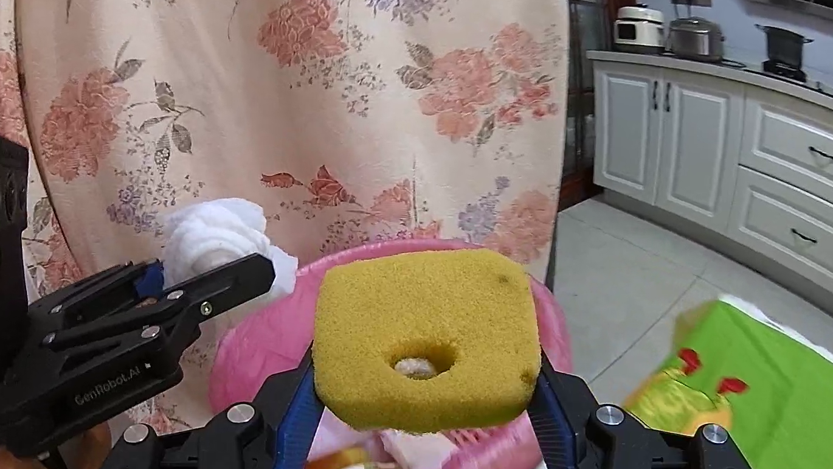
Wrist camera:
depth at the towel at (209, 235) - 6.0 in
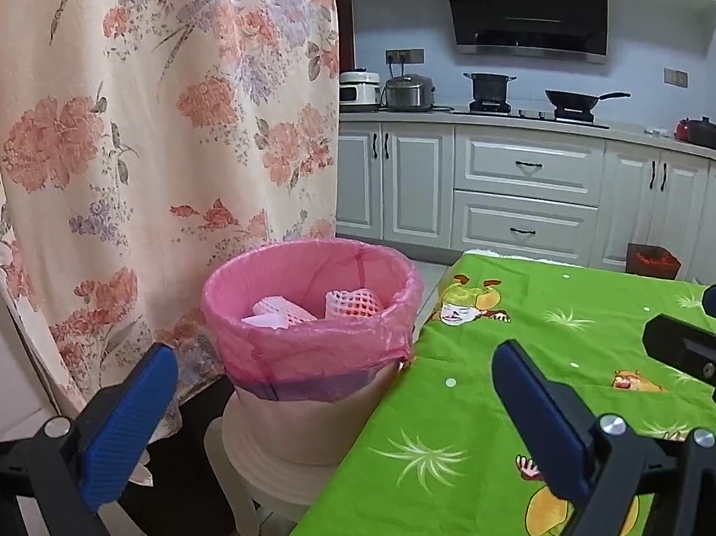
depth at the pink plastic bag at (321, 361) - 12.6 in
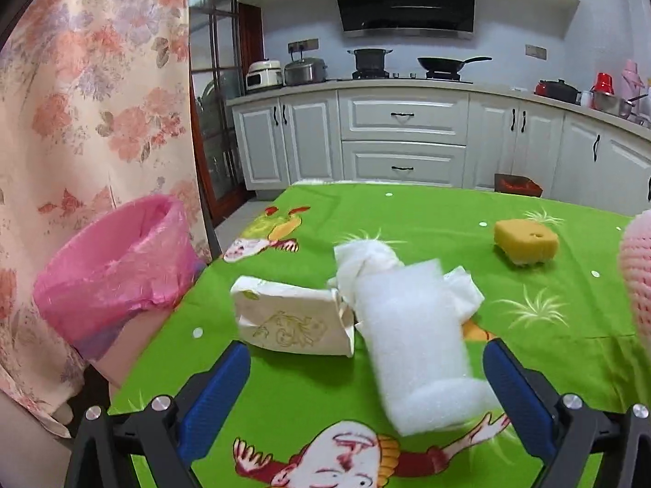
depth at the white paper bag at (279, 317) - 7.5 in
